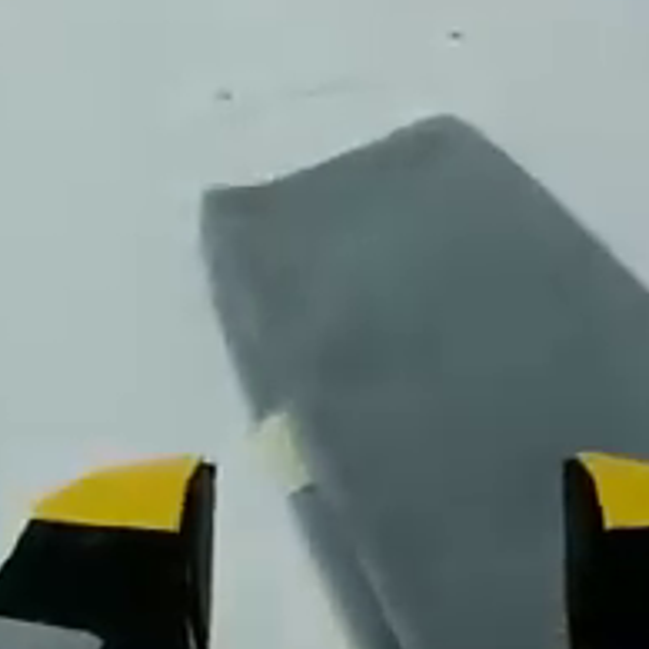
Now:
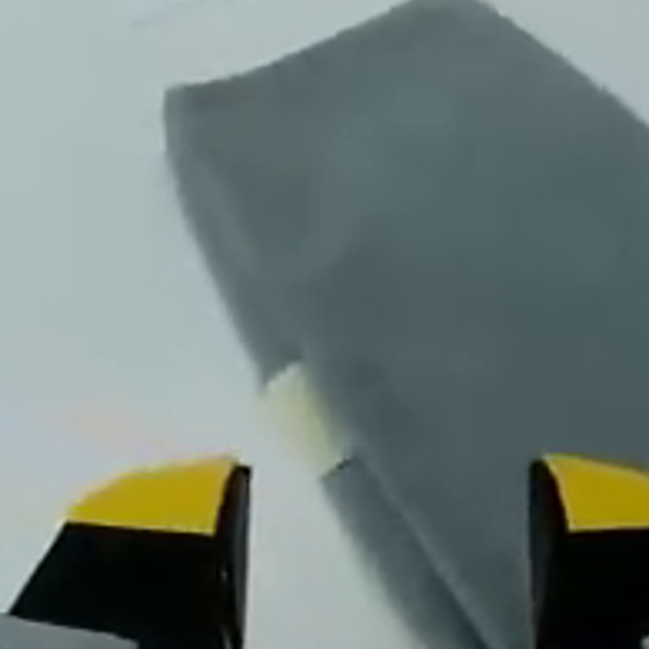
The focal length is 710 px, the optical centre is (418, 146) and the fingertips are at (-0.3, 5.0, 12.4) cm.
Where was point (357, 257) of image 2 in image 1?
[350, 339]
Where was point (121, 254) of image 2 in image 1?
[155, 324]
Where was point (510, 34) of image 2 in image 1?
[495, 159]
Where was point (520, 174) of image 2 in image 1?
[487, 281]
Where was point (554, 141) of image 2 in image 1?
[523, 253]
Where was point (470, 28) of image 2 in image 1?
[462, 151]
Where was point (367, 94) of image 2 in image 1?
[369, 206]
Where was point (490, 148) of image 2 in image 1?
[465, 257]
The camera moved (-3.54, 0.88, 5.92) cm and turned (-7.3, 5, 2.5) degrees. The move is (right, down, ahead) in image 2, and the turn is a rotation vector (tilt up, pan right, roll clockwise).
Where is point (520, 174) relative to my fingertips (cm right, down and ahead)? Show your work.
Match in image 1: (487, 281)
Lens distortion: small
Without the rotation = (487, 281) rotated by (7.3, -5, -2.5) degrees = (428, 187)
Shift in x = 428 - 520 = -92 px
Pixels from centre = 428 - 418 = 10 px
Depth = (focal length * move right - pixels from centre * move ahead) / shift = (710 * (-3.54) - 10 * 5.92) / (-92) = (-2513.4 - 59.2) / (-92) = -2572.6 / (-92) = 28.0 cm
Right of the camera = (x - centre x) * depth / focal length = (520 - 418) * 28.0 / 710 = 4.0 cm
Down from the camera = (y - centre y) * depth / focal length = (174 - 146) * 28.0 / 710 = 1.1 cm
From the fingertips = (right, down, depth) - fingertips = (4.0, 1.1, 28.0) - (-0.3, 5.0, 12.4) = (4.3, -3.9, 15.6) cm
Is that point where the fingertips would close? no
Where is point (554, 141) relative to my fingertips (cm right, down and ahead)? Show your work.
Match in image 1: (523, 253)
Lens distortion: small
Without the rotation = (523, 253) rotated by (7.3, -5, -2.5) degrees = (462, 158)
Shift in x = 462 - 554 = -92 px
Pixels from centre = 462 - 418 = 44 px
Depth = (focal length * move right - pixels from centre * move ahead) / shift = (710 * (-3.54) - 44 * 5.92) / (-92) = (-2513.4 - 260.48) / (-92) = -2773.88 / (-92) = 30.2 cm
Right of the camera = (x - centre x) * depth / focal length = (554 - 418) * 30.2 / 710 = 5.8 cm
Down from the camera = (y - centre y) * depth / focal length = (141 - 146) * 30.2 / 710 = -0.2 cm
From the fingertips = (right, down, depth) - fingertips = (5.8, -0.2, 30.2) - (-0.3, 5.0, 12.4) = (6.1, -5.2, 17.8) cm
Is that point where the fingertips would close? no
